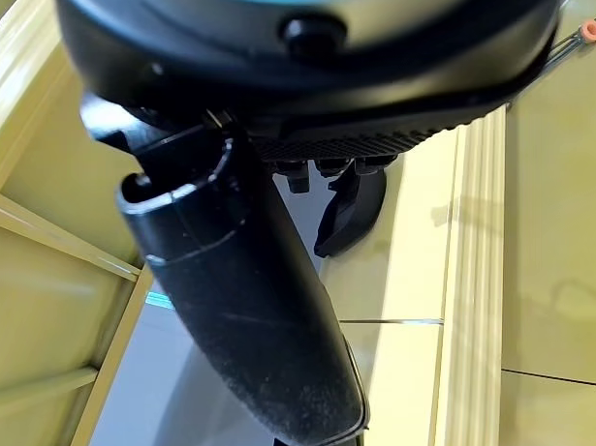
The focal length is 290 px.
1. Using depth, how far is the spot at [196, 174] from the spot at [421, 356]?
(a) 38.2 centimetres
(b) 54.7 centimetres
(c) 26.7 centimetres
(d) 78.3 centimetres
(c) 26.7 centimetres
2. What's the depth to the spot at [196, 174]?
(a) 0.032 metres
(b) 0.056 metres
(b) 0.056 metres
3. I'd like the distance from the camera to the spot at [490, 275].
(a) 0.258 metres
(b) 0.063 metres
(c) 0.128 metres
(a) 0.258 metres
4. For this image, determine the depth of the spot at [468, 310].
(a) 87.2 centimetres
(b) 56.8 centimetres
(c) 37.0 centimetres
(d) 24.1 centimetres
(d) 24.1 centimetres
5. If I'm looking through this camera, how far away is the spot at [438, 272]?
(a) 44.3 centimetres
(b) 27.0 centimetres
(b) 27.0 centimetres
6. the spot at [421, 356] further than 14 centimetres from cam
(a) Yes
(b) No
(a) Yes
